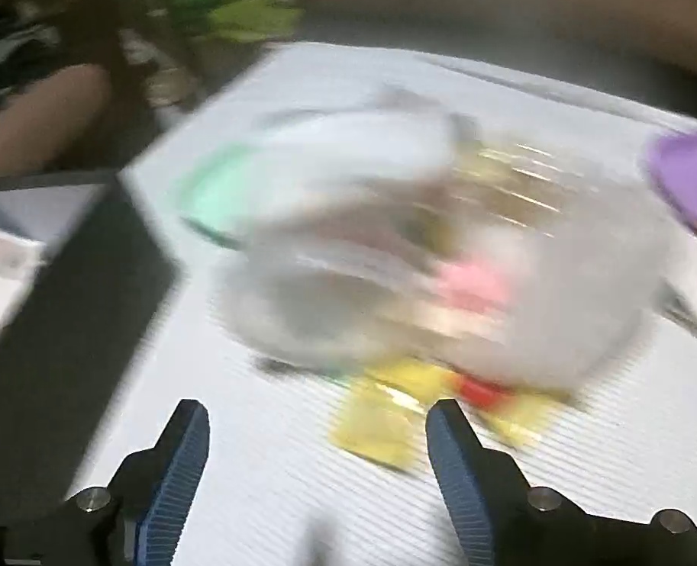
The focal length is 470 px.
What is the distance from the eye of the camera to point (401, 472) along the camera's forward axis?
248 mm

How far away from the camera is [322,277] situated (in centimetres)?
23.5

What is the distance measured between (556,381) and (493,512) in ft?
0.58

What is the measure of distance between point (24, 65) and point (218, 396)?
0.98m

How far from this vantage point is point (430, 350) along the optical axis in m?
0.27

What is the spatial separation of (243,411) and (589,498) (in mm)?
217

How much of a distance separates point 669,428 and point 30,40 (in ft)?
4.08

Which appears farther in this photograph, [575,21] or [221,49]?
[221,49]

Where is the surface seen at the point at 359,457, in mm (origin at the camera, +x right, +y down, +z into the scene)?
(7, 100, 258)

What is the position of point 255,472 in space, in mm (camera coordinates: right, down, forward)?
(-54, 113, 260)

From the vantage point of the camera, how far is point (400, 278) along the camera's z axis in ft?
0.84

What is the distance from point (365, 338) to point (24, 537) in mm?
227

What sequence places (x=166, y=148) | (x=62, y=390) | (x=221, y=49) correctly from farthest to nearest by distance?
(x=221, y=49) > (x=166, y=148) > (x=62, y=390)

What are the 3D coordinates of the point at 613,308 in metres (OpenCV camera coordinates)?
(0.135, 0.013, 0.212)

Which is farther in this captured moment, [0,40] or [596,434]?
[0,40]

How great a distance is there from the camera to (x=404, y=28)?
996 millimetres

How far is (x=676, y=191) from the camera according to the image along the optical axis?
33.6 centimetres

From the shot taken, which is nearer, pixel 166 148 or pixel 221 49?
pixel 166 148

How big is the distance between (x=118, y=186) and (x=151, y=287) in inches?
3.35

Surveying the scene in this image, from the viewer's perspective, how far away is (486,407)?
0.24 meters

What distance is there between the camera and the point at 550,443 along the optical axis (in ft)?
0.79

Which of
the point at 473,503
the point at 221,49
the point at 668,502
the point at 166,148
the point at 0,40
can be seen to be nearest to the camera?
the point at 473,503

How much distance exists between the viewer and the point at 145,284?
332 mm
